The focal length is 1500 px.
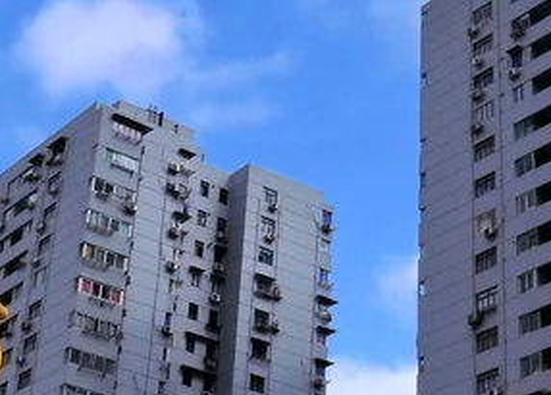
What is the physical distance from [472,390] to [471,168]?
11055 mm

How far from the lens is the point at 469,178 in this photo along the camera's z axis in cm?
7001

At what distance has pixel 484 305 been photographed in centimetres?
6609

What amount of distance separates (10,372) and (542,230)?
2988 centimetres

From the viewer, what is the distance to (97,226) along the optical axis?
79.7 metres

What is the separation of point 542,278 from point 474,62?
13.4 meters

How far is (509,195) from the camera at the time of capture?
67.3 metres

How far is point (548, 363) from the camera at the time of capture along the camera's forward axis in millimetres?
62060

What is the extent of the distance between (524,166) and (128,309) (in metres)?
23.6

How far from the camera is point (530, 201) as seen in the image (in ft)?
217

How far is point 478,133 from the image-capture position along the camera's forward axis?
7056cm

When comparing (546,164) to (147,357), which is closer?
(546,164)

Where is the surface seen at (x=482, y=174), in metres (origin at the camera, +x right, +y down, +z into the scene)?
(9.62, -1.06, 69.28)

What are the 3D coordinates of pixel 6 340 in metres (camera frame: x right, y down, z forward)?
(-14.21, 7.53, 80.87)

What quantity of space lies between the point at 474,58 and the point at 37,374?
88.8 feet

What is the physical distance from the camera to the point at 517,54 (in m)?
70.5

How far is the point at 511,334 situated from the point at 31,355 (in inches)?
1053

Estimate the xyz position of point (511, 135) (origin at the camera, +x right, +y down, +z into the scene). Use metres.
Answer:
(10.90, -2.84, 68.74)

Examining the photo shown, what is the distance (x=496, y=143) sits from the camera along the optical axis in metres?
69.3
